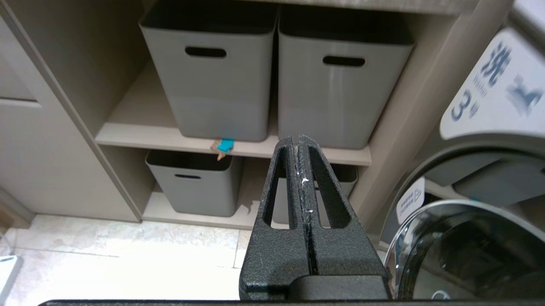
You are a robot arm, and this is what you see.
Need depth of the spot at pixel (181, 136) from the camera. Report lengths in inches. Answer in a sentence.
The distance between the lens and the spot at pixel (181, 136) is 29.2 in.
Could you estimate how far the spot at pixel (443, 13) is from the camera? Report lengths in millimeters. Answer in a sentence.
The spot at pixel (443, 13) has a depth from the camera of 424 mm.
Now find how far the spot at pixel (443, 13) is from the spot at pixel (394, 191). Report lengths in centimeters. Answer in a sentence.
Measured in 3D, the distance from the spot at pixel (394, 191) to the spot at pixel (443, 13) is 42.0 cm.
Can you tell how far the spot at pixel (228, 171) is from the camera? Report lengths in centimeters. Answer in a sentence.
In this image, the depth of the spot at pixel (228, 171) is roughly 81.2 cm.
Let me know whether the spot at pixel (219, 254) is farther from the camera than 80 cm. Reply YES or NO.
YES
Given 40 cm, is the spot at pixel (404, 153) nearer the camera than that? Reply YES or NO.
NO
